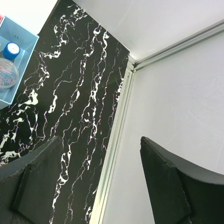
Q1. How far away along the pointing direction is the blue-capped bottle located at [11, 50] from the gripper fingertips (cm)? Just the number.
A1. 26.0

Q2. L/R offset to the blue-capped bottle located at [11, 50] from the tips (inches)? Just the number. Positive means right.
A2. -7.1

